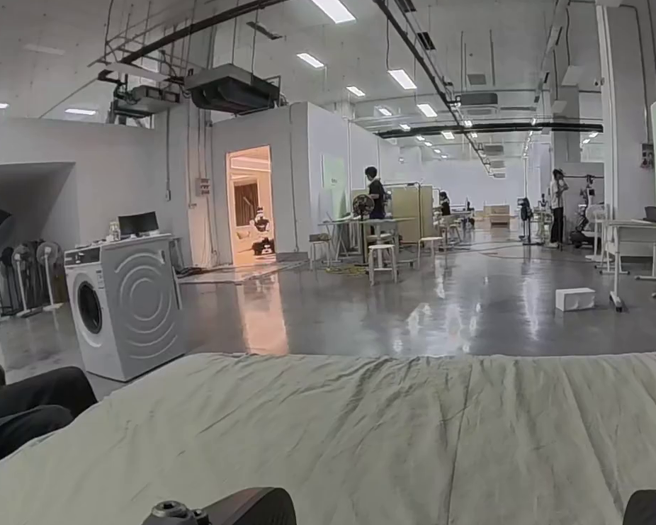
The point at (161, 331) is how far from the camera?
About 261.1 cm.
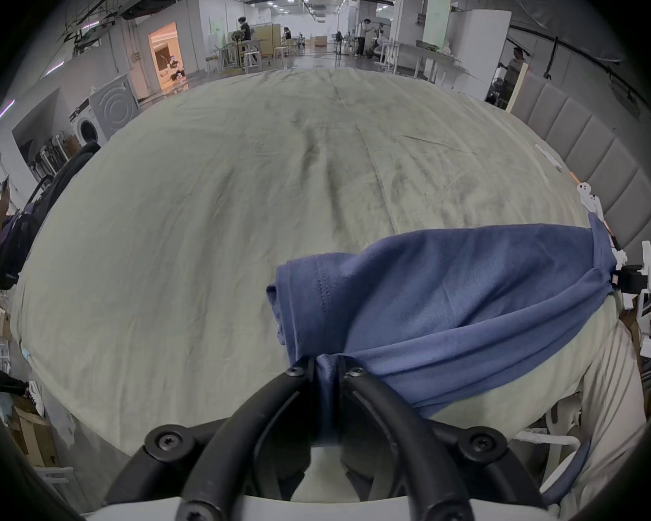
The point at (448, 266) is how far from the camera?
About 13.3 cm.
